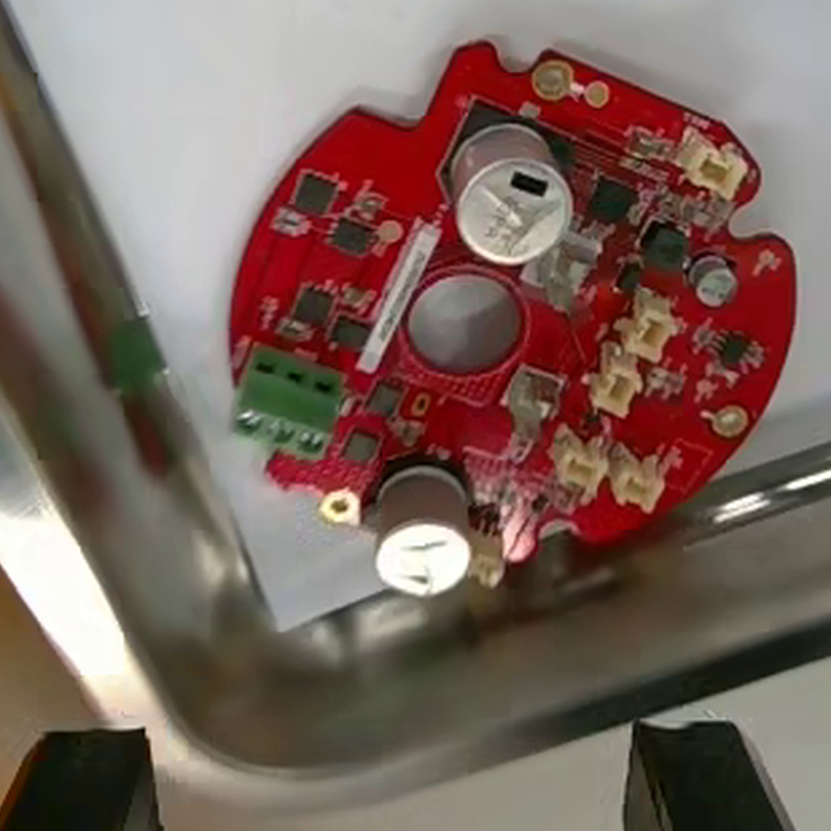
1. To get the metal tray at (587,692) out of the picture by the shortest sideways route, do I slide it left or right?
Right
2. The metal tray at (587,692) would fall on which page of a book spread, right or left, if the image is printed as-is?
Right
